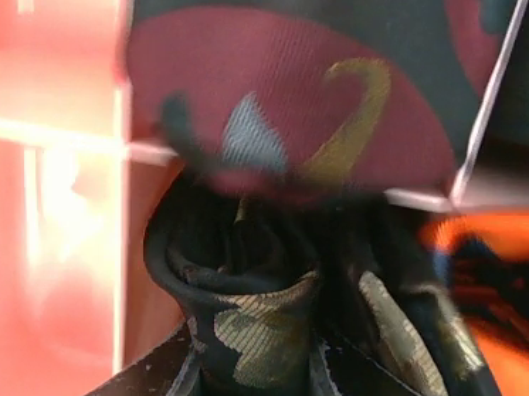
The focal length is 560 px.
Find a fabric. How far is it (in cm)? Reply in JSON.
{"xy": [309, 50], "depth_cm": 6.1}
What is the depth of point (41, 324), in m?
0.203
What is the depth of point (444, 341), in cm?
8.3
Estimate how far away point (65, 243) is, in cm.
18.7
